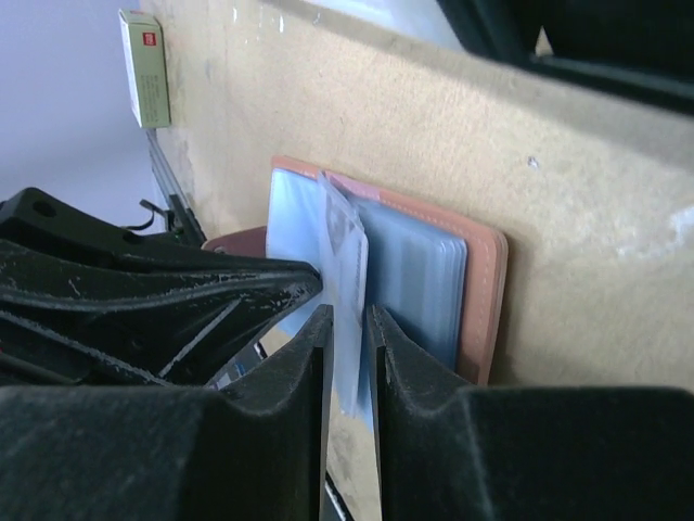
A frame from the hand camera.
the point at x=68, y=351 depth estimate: 15.5 cm
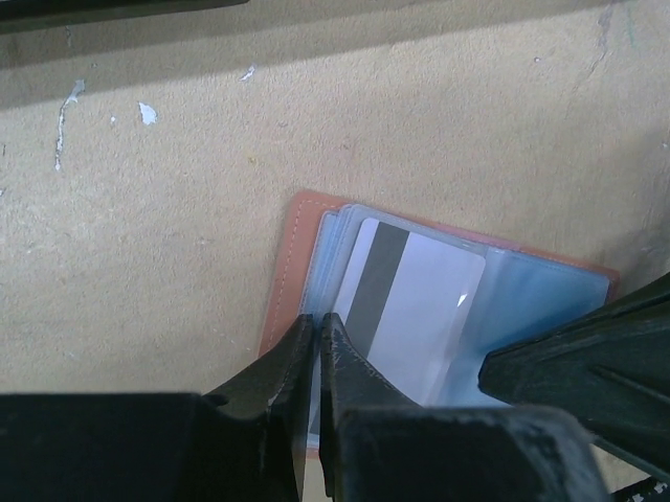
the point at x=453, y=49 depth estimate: 15.7 cm
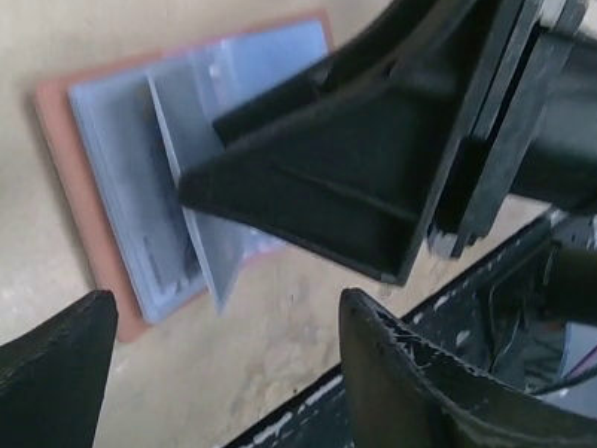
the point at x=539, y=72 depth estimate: 16.2 cm
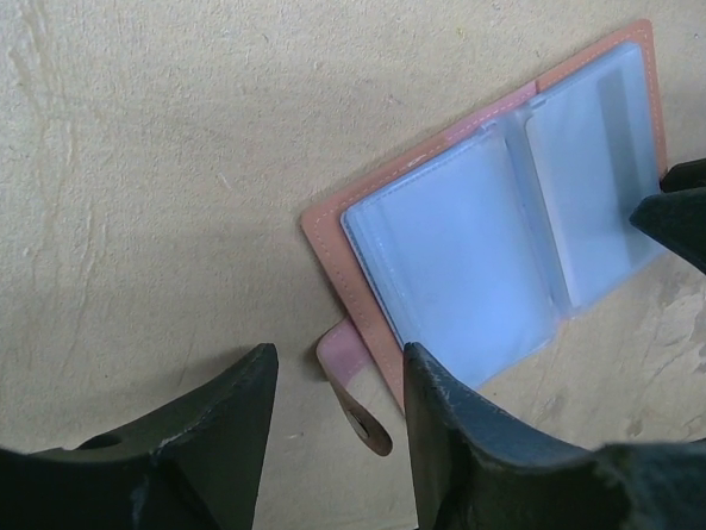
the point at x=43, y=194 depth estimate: 12.4 cm
